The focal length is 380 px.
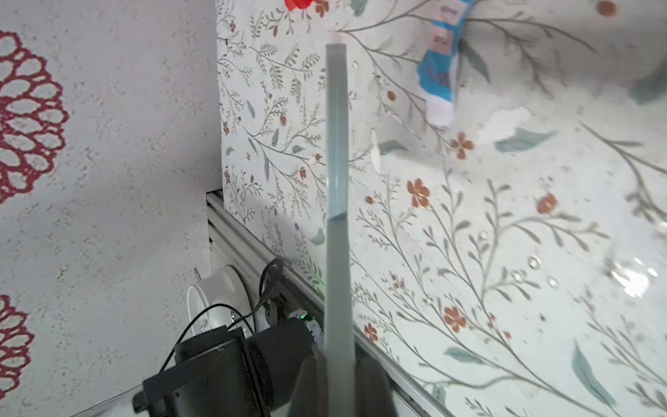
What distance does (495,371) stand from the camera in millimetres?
234

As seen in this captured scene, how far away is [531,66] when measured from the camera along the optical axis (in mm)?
177

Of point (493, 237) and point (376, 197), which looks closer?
point (493, 237)

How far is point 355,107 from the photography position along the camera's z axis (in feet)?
0.945

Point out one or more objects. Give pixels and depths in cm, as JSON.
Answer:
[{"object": "blue-and-white scrap", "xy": [444, 62], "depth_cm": 21.7}]

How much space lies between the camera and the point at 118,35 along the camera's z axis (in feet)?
1.564

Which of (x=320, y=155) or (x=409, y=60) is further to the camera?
(x=320, y=155)

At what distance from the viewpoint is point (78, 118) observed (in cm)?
48.4

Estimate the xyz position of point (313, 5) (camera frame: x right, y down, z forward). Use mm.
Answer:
(-16, -159, 304)

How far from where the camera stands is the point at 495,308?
0.224 meters

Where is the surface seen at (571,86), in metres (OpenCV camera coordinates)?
(0.108, -0.052, 0.165)

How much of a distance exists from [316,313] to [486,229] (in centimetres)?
21.0

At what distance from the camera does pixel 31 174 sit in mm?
475

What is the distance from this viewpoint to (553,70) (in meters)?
0.170

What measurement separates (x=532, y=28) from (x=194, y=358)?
297 mm

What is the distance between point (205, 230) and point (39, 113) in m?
0.269
